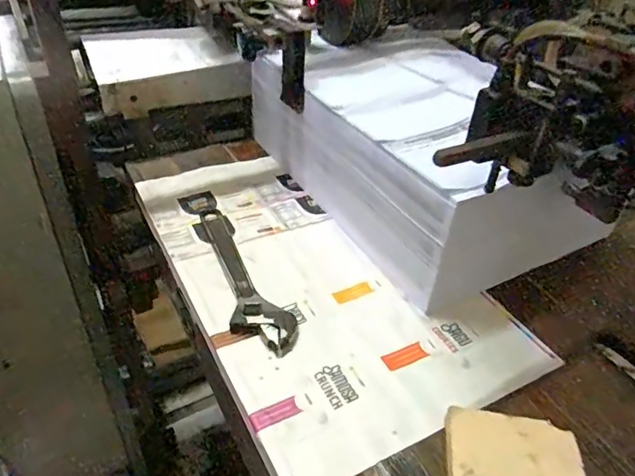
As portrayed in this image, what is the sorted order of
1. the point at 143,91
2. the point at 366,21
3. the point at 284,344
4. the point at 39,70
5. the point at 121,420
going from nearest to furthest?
the point at 284,344 < the point at 39,70 < the point at 143,91 < the point at 366,21 < the point at 121,420

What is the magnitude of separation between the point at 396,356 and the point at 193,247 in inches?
10.51

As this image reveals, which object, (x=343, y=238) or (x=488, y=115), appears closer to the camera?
(x=488, y=115)

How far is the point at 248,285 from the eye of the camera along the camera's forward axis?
517 mm

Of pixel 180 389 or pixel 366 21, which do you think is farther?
pixel 180 389

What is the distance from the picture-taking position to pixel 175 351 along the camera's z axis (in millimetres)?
1204

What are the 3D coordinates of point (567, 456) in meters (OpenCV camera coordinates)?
(0.189, 0.165, 0.371)

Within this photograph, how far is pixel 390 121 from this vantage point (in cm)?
55.9

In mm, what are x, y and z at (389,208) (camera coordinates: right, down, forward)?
(76, -31, 517)

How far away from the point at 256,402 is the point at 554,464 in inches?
9.39

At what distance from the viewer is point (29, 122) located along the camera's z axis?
54.9 centimetres

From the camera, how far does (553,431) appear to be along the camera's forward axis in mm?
387

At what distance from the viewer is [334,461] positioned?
0.39 metres

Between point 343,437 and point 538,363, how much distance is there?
0.20 meters

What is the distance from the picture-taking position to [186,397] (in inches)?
45.63

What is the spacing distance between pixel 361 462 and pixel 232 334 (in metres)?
0.17

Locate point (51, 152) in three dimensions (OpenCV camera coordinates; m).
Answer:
(-0.319, -0.102, 0.589)

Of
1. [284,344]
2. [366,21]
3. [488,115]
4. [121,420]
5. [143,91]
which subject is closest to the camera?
[488,115]

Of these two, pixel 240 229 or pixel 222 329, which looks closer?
pixel 222 329

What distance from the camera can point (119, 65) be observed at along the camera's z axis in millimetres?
656

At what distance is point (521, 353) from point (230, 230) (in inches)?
13.76

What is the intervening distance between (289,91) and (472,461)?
469 millimetres

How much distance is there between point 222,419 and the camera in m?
1.14
